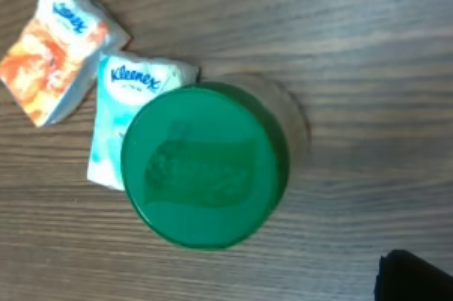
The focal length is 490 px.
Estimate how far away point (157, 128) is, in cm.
19.7
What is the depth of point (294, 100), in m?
0.25
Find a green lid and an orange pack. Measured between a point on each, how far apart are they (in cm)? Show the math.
Green lid: pixel (205, 155), depth ~ 19.0 cm
Orange pack: pixel (71, 30), depth ~ 27.0 cm
Difference across the image ~ 8.9 cm
Depth difference = 27.0 - 19.0 = 8.0 cm
Total distance = sqrt(difference across the image**2 + depth difference**2) = sqrt(8.9**2 + 8.0**2) = 12.0 cm
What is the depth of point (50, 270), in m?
0.33
